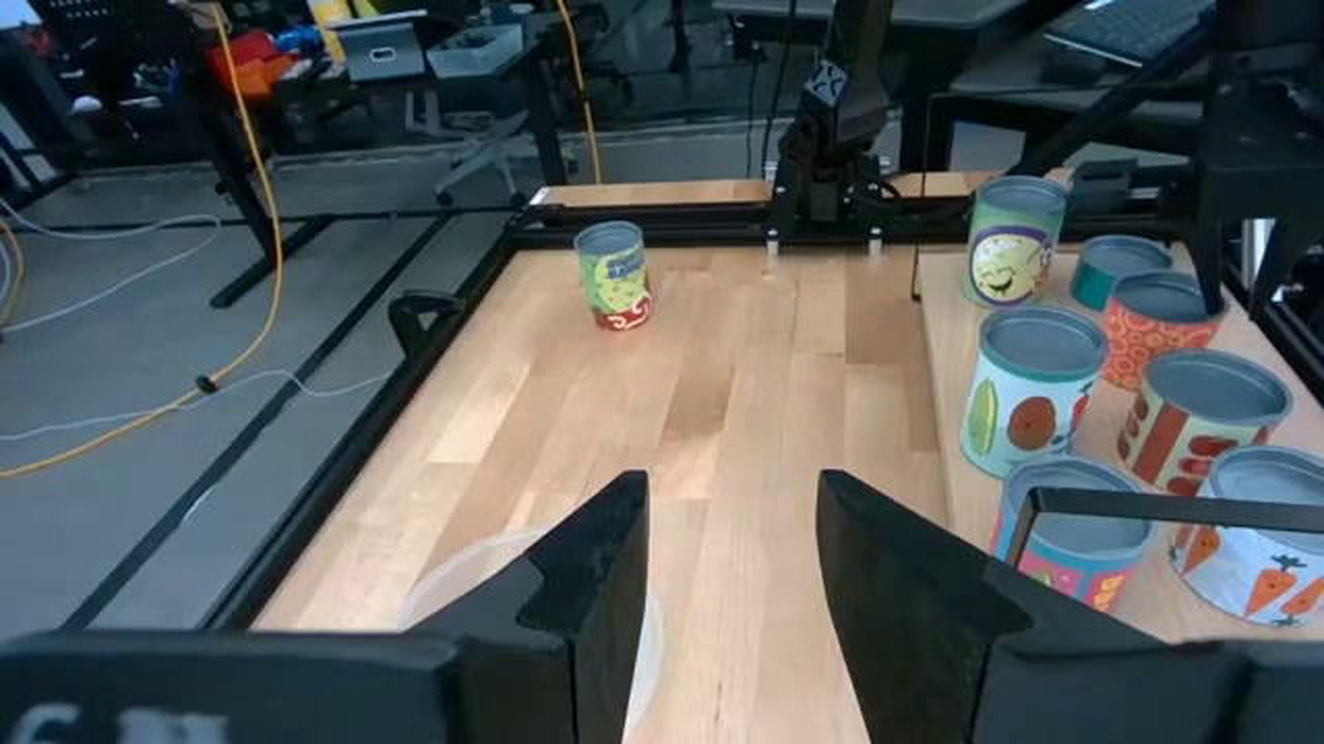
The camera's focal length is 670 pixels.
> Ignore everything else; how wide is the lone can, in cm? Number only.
6.2
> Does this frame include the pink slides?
no
